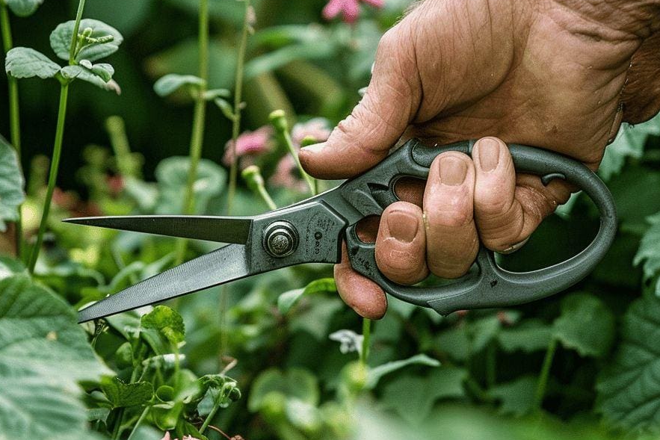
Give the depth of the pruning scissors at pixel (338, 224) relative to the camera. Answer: 55.2 cm
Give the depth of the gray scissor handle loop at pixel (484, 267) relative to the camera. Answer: 56.4 cm
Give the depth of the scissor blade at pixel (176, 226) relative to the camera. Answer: 54.1 cm
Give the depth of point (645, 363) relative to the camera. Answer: 62.8 cm
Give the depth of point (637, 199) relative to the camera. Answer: 67.0 cm
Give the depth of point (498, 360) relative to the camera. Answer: 69.6 cm
